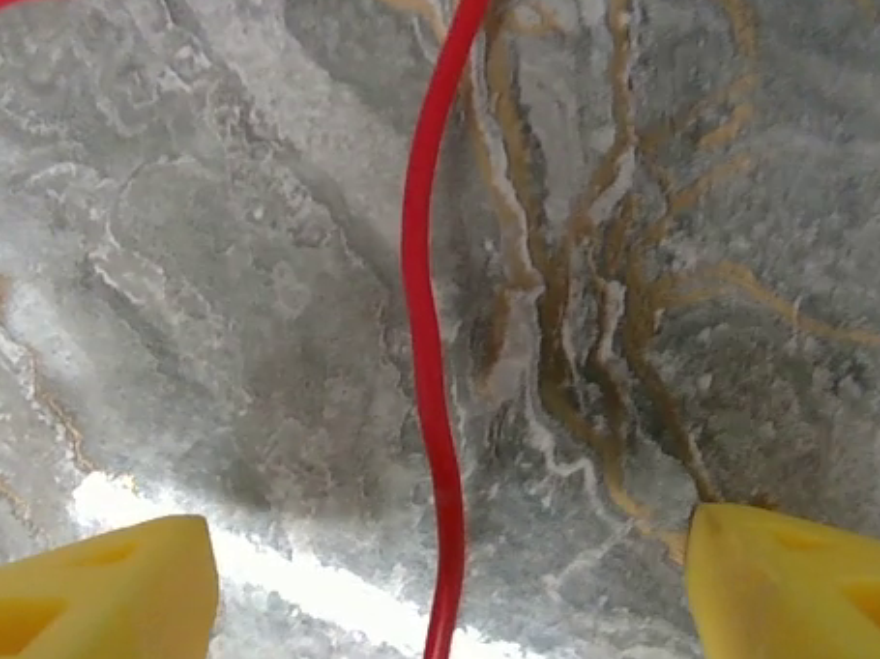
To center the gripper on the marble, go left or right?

right

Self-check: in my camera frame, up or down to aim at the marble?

up

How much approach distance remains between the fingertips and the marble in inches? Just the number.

0.4

